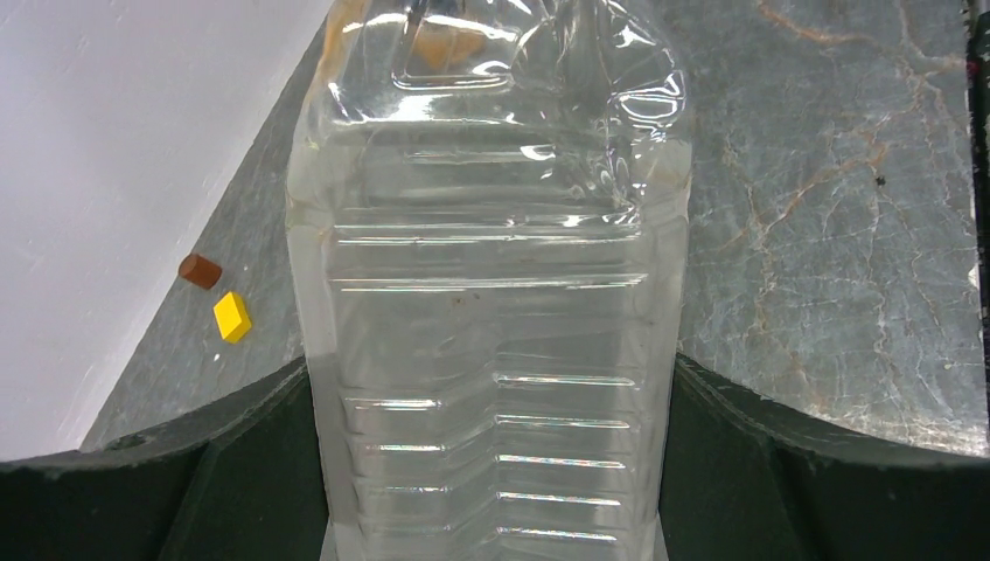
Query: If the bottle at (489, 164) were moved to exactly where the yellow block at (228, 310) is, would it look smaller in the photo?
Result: Yes
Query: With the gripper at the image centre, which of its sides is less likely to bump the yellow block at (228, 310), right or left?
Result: Right
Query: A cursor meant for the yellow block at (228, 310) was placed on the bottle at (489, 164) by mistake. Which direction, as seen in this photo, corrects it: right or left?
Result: Left
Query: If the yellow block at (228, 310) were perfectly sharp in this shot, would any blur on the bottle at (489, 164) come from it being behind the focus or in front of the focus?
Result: In front of the focus
